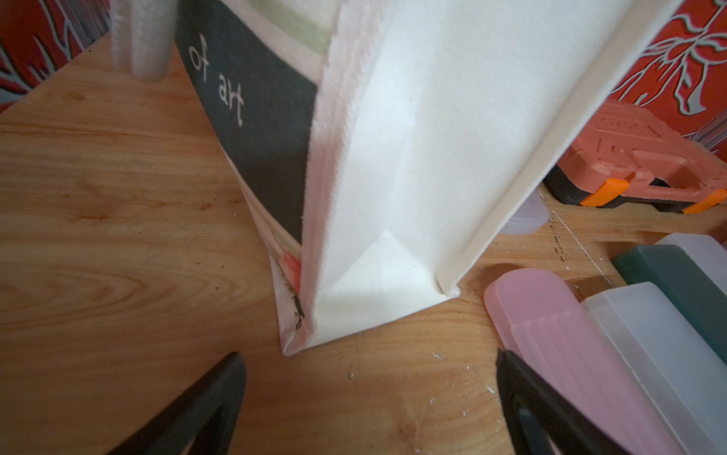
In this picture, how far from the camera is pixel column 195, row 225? 0.196 m
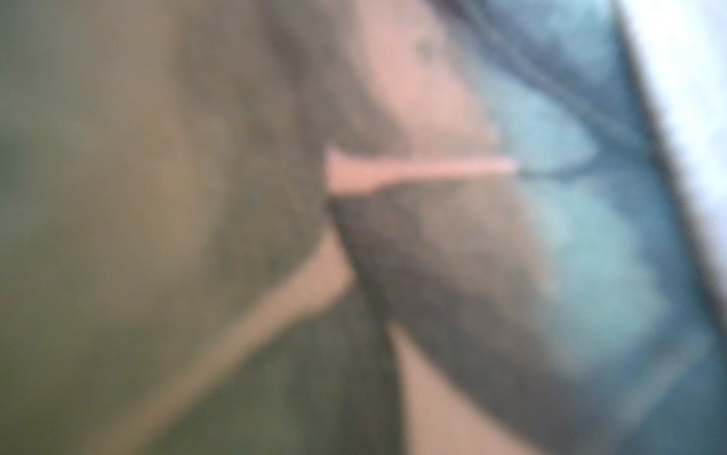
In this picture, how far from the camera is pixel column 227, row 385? 0.074 m
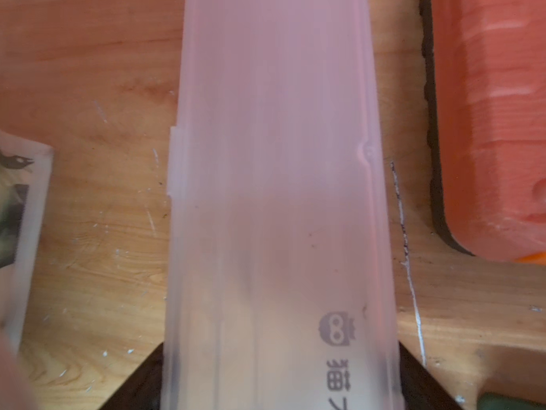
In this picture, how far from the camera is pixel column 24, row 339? 0.191 m
